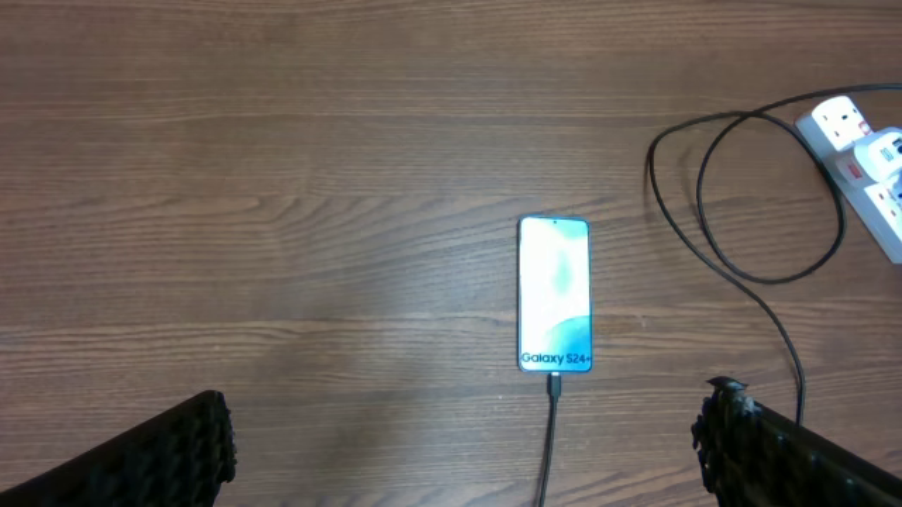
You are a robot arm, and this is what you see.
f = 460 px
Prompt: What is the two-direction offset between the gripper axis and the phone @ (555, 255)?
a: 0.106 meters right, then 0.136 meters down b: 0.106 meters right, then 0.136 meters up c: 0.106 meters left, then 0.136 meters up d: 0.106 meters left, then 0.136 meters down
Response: a: 0.106 meters right, then 0.136 meters down

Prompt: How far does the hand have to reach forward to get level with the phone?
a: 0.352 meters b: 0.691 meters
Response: a: 0.352 meters

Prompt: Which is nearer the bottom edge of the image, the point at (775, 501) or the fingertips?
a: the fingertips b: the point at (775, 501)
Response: b: the point at (775, 501)

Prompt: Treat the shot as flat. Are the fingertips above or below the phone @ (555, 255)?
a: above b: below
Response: b: below

